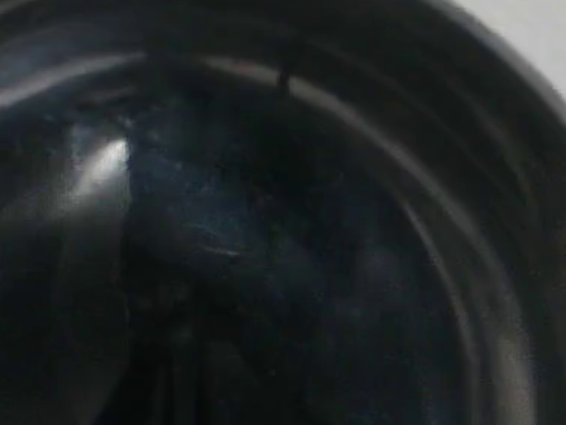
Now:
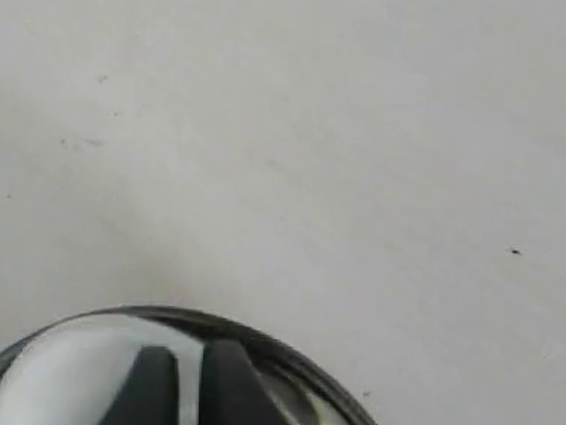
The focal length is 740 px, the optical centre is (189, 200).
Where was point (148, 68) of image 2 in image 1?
out of view
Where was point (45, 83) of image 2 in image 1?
out of view
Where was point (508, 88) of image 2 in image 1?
out of view
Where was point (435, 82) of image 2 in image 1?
out of view
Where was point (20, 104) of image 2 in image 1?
out of view
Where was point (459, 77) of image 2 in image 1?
out of view
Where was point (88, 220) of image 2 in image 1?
out of view
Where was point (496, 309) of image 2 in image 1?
out of view
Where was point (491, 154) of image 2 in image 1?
out of view
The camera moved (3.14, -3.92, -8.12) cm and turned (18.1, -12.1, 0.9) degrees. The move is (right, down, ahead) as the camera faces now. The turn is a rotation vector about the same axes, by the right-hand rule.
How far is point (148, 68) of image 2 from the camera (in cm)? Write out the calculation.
Match in image 1: out of view, so can't triangulate
Depth by eye ≈ 30.5 cm
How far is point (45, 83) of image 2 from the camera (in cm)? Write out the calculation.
Match in image 1: out of view, so can't triangulate
Depth by eye ≈ 31.5 cm
